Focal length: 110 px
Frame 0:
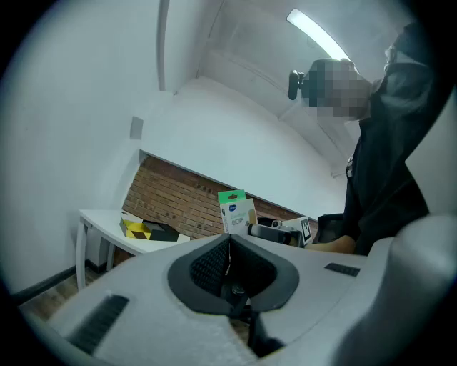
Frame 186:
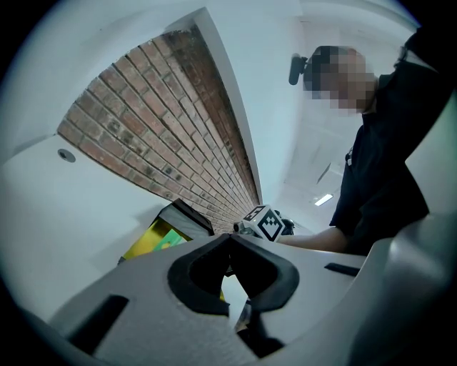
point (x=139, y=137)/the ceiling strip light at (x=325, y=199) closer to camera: point (x=139, y=137)
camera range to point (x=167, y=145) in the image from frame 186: 0.47 m
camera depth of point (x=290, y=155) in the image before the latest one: 1.75 m
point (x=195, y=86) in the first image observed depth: 1.42 m
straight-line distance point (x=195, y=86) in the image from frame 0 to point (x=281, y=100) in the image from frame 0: 1.56 m
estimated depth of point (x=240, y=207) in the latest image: 1.64 m
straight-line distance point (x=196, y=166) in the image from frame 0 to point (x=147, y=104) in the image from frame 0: 0.89 m
